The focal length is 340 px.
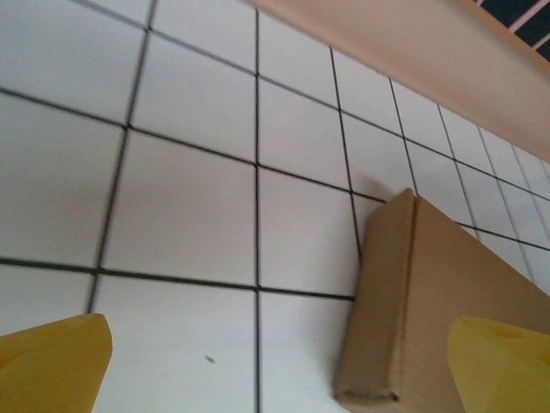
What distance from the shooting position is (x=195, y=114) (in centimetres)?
26.5

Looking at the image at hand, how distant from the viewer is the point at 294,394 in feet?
0.708

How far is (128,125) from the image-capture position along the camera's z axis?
0.760ft

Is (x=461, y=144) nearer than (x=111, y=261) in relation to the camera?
No

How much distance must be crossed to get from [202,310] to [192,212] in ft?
0.211

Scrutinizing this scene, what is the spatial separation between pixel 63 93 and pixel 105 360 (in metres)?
0.190

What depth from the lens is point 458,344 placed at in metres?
0.085

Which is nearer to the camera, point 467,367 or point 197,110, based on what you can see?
point 467,367

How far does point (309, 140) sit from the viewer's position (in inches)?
12.63

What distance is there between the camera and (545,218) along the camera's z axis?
0.534 m

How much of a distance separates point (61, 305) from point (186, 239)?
0.077 m

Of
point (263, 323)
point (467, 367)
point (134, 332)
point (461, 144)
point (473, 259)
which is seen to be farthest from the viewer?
point (461, 144)

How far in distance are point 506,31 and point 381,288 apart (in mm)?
405

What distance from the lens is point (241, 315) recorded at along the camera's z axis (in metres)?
0.219

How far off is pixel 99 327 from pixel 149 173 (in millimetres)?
149

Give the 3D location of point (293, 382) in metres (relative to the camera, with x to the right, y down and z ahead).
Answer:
(0.013, 0.112, 0.219)

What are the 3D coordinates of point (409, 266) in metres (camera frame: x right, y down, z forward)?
(0.098, 0.041, 0.243)

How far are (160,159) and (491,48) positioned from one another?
1.538ft

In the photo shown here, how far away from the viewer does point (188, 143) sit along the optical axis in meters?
0.251

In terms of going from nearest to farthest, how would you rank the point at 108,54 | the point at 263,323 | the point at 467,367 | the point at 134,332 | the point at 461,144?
the point at 467,367 → the point at 134,332 → the point at 263,323 → the point at 108,54 → the point at 461,144

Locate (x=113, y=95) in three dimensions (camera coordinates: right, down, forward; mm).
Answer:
(-111, -79, 235)

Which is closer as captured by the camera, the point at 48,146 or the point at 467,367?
the point at 467,367

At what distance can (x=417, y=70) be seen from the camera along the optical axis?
1.574ft
